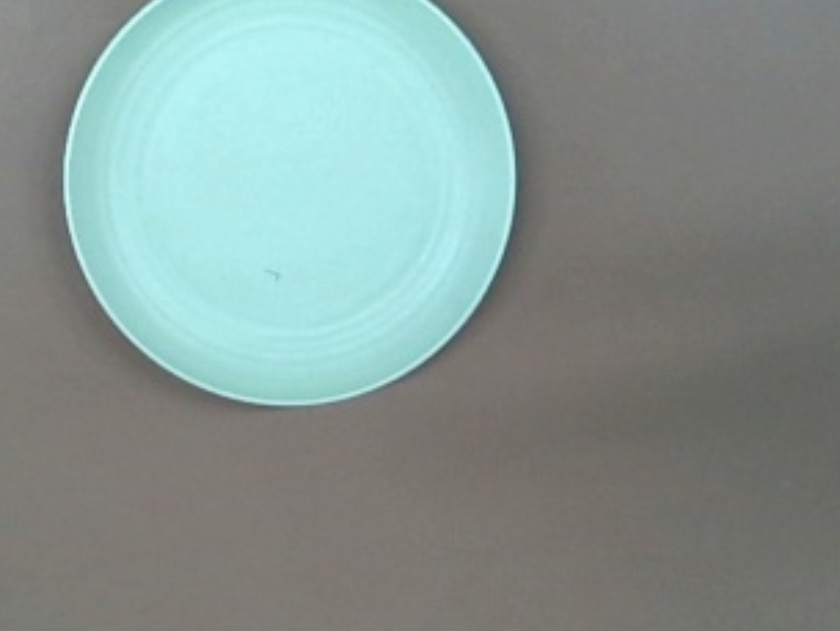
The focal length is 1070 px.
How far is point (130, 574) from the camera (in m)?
0.59
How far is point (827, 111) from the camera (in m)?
0.54
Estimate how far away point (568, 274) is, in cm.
56.0
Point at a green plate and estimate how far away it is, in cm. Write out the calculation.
Pixel: (290, 144)
Endpoints: (64, 179), (513, 179)
Span in pixels = 513 - 64 = 449 px
Actual span ~ 22.4 cm
Distance from the camera = focal length * actual span / span in pixels = 1070 * 22.4 / 449 = 53.4 cm
